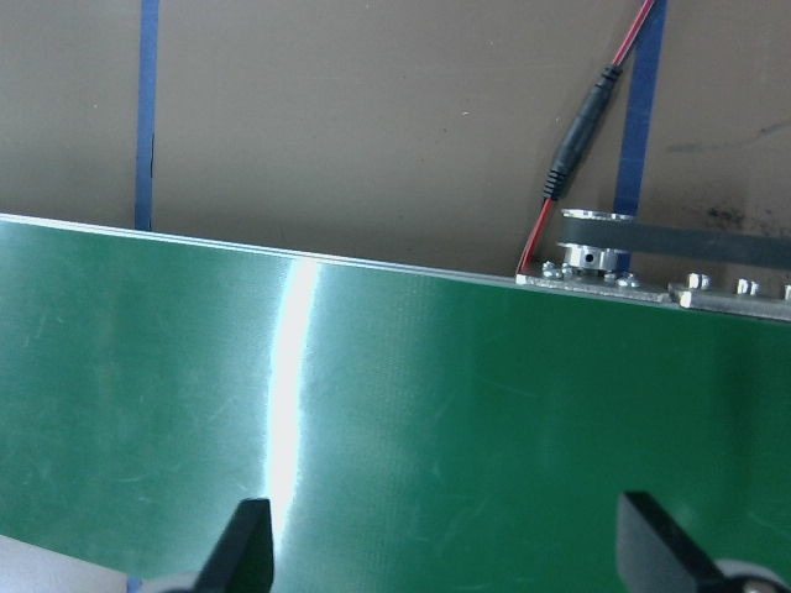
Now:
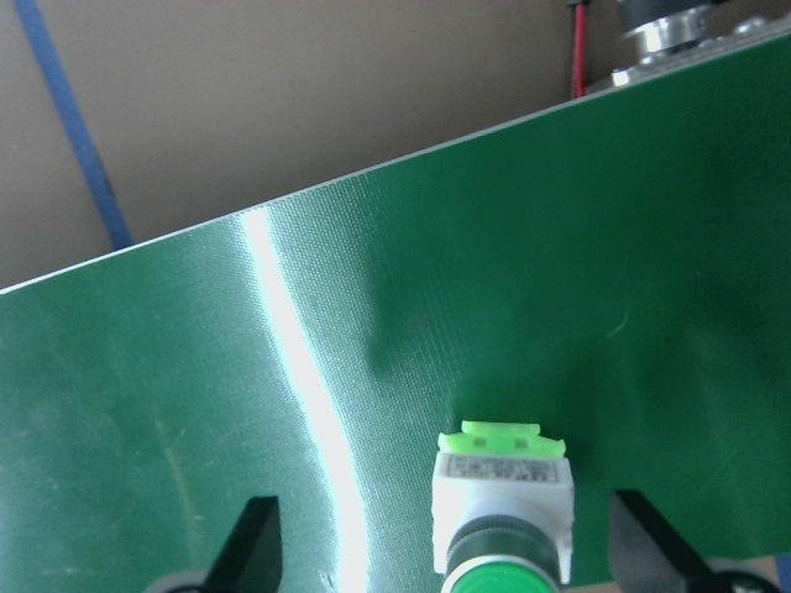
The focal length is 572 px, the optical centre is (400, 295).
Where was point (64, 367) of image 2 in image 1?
[48, 298]
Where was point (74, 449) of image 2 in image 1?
[28, 361]
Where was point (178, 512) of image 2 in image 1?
[82, 443]
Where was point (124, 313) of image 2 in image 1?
[108, 280]
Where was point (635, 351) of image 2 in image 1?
[456, 480]
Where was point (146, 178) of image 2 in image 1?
[181, 175]
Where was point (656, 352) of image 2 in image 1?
[470, 488]
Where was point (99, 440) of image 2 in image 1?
[49, 363]
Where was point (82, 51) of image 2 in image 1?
[176, 61]
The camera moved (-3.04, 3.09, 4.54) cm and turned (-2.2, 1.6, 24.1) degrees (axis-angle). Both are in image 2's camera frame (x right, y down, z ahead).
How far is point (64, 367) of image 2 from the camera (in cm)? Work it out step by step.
In image 1: (48, 298)
Lens distortion: small
Corrected for the turn = (48, 298) rotated by (2.2, -1.6, -24.1) degrees = (56, 425)
Disparity in y = 425 - 367 = 58 px
Pixels from centre = 425 - 295 = 130 px
Depth = (focal length × move down - pixels from centre × move ahead) / disparity = (572 × 3.09 - 130 × 4.54) / 58 = (1767.48 - 590.2) / 58 = 1177.28 / 58 = 20.3 cm
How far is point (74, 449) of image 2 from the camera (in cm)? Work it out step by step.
In image 1: (28, 361)
Lens distortion: small
Corrected for the turn = (28, 361) rotated by (2.2, -1.6, -24.1) degrees = (65, 491)
Disparity in y = 491 - 449 = 42 px
Pixels from centre = 491 - 295 = 196 px
Depth = (focal length × move down - pixels from centre × move ahead) / disparity = (572 × 3.09 - 196 × 4.54) / 42 = (1767.48 - 889.84) / 42 = 877.64 / 42 = 20.9 cm
